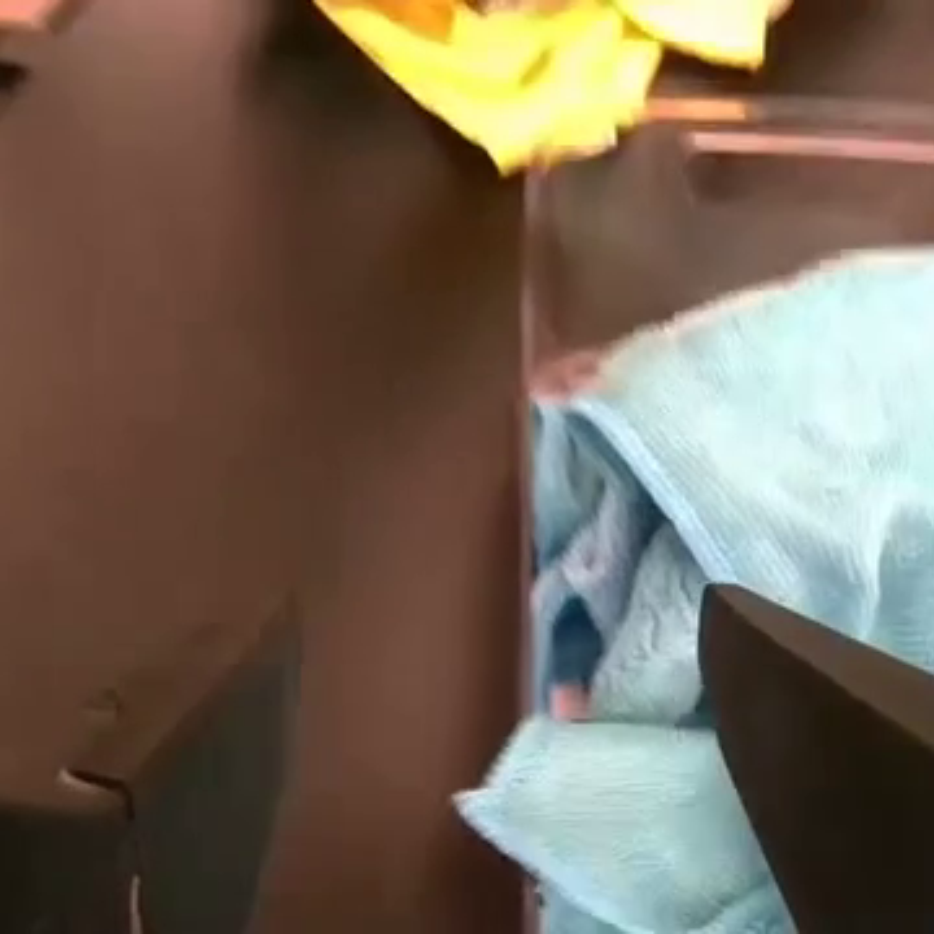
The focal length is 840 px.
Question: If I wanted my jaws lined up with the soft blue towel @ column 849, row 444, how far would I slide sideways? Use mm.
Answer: Right 79 mm

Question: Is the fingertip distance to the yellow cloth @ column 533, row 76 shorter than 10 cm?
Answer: No

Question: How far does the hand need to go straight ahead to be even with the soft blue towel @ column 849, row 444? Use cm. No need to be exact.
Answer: 7 cm

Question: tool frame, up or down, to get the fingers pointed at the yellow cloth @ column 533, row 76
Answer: Up

